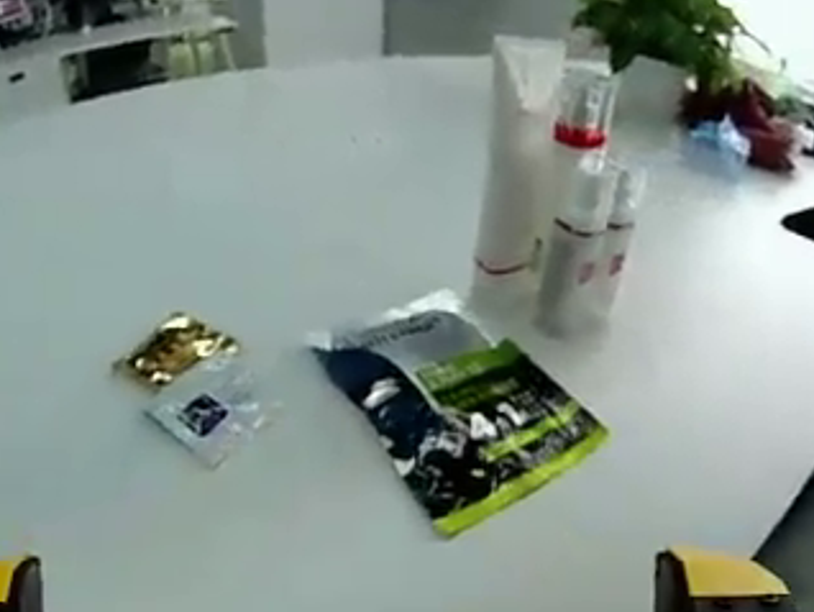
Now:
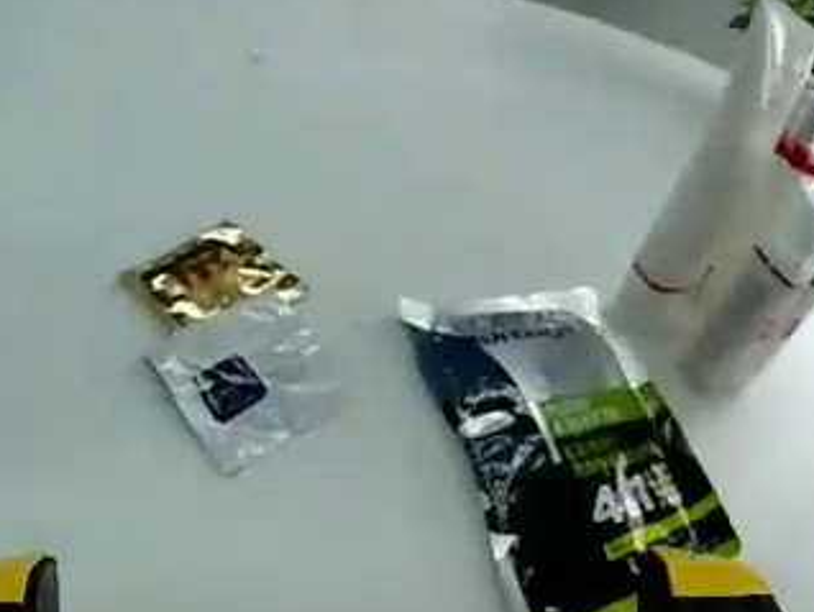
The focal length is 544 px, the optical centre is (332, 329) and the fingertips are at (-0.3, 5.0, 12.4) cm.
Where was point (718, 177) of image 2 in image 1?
[509, 178]
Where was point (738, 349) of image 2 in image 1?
[567, 294]
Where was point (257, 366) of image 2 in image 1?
[218, 398]
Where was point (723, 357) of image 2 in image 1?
[558, 304]
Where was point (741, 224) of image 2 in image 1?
[541, 204]
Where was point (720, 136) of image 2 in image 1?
[500, 147]
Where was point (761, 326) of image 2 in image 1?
[578, 272]
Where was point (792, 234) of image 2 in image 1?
[579, 198]
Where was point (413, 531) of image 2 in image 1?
[340, 480]
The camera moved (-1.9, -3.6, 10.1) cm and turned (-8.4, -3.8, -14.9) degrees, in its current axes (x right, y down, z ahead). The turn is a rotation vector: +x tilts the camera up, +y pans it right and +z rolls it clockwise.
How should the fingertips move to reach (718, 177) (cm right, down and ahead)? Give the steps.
Same point in image 1: (509, 178)
Lens distortion: too large to triangulate
Estimated depth ≈ 19.2 cm
Right of the camera ≈ 17.3 cm
Down from the camera ≈ -6.8 cm
Offset = (right, down, depth) − fingertips = (17.3, -6.8, 19.2) − (-0.3, 5.0, 12.4) = (17.6, -11.8, 6.8) cm
Is that point where the fingertips would close? no
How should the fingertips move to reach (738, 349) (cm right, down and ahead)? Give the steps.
Same point in image 1: (567, 294)
Lens distortion: too large to triangulate
Estimated depth ≈ 21.2 cm
Right of the camera ≈ 19.9 cm
Down from the camera ≈ 1.0 cm
Offset = (right, down, depth) − fingertips = (19.9, 1.0, 21.2) − (-0.3, 5.0, 12.4) = (20.2, -4.0, 8.8) cm
Is that point where the fingertips would close? no
